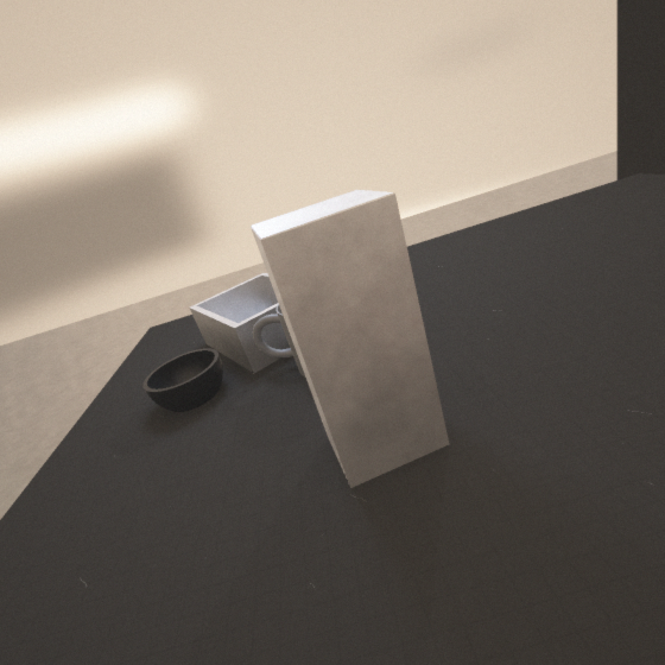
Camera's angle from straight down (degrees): 66
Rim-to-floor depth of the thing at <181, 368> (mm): 34
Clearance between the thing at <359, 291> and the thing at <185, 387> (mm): 167
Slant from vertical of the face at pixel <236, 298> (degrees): 0
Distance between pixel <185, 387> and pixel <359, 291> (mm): 271
